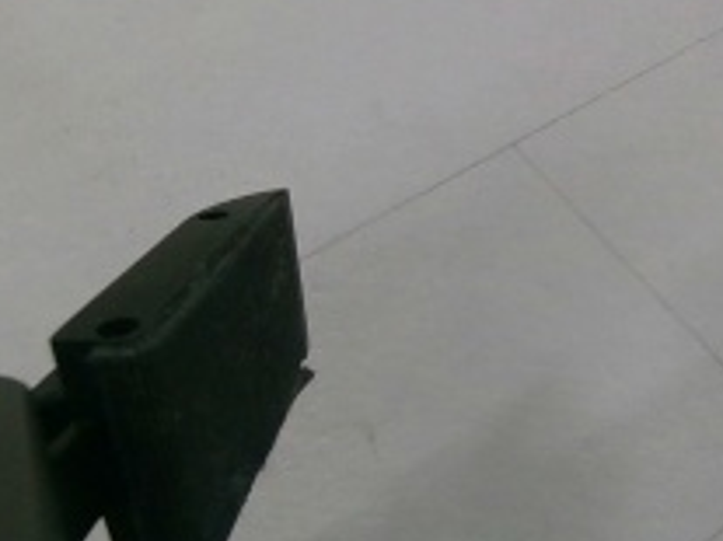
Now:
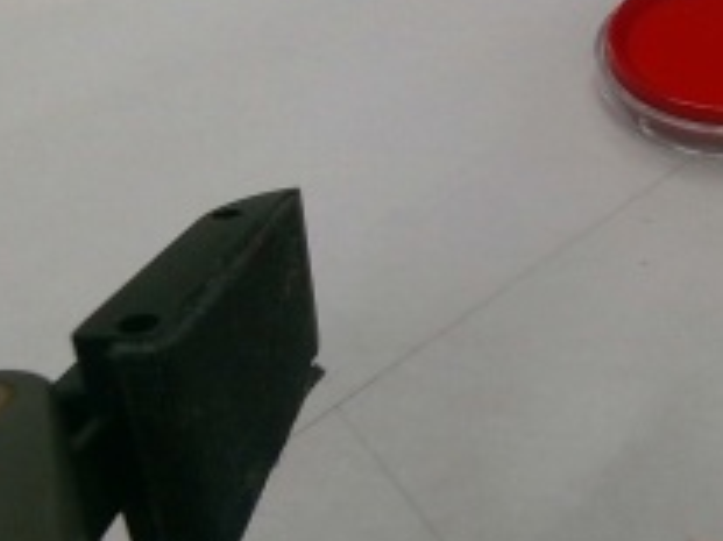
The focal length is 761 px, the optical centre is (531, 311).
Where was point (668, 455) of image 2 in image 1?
out of view
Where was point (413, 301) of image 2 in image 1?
[585, 56]
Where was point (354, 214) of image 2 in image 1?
out of view
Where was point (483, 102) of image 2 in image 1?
out of view
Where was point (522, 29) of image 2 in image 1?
out of view
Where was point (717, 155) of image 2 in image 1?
out of view
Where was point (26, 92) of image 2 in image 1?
out of view
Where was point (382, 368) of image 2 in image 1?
[556, 113]
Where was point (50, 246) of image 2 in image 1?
out of view
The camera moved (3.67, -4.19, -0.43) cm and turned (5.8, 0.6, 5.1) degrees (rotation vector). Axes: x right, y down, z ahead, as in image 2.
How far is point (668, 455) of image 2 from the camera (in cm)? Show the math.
In image 1: out of view, so can't triangulate
Depth by eye ≈ 16.5 cm
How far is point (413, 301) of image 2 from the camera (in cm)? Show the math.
In image 1: (585, 56)
Lens distortion: small
Corrected for the turn = (585, 56) rotated by (-5.8, -0.6, -5.1) degrees = (557, 136)
Disparity in y = 136 − 301 = -165 px
Pixels from centre = 136 − 311 = -175 px
Depth = (focal length × move down − pixels from centre × move ahead) ÷ disparity = (761 × (-4.19) − (-175) × (-0.43)) ÷ (-165) = (-3188.59 − 75.25) ÷ (-165) = -3263.84 ÷ (-165) = 19.8 cm
